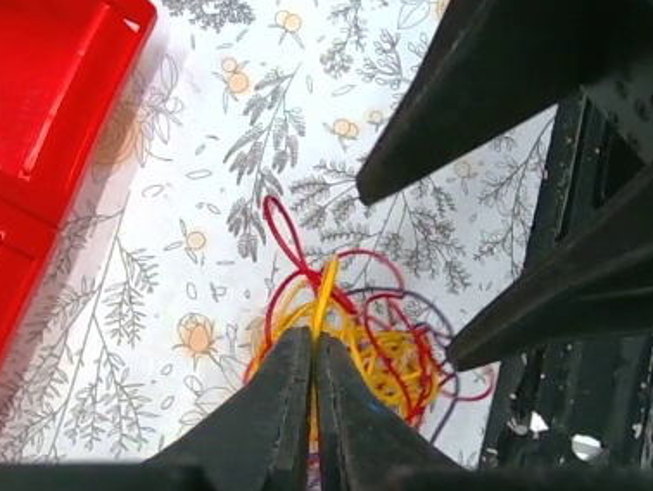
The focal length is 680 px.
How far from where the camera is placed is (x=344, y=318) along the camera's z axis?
0.337 m

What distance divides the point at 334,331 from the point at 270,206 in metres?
0.072

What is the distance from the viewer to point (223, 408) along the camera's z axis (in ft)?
0.323

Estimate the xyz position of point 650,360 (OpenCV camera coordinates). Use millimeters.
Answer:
(175, 62, 364)

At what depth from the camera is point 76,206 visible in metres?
0.334

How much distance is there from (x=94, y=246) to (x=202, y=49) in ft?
0.395

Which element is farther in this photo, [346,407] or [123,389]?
[123,389]

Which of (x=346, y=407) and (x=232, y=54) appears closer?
(x=346, y=407)

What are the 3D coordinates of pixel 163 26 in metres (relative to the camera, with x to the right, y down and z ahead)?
(-0.087, -0.117, 0.364)

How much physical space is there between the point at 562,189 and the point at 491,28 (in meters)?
0.220

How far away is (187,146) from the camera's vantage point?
1.149 feet

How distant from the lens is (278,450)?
0.272ft

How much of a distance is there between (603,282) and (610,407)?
0.225m

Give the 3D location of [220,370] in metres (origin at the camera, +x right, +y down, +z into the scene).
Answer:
(-0.051, 0.061, 0.326)

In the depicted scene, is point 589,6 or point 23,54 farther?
point 23,54

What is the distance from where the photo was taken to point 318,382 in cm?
11.5

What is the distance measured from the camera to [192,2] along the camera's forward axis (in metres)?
0.370

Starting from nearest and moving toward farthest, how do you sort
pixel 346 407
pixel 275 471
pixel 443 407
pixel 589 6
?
pixel 275 471
pixel 346 407
pixel 589 6
pixel 443 407

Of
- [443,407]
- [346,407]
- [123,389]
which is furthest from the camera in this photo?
[443,407]

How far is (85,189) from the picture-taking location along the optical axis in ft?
1.104

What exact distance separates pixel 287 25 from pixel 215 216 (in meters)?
0.117

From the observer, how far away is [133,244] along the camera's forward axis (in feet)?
1.095

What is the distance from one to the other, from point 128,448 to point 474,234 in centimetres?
20.5
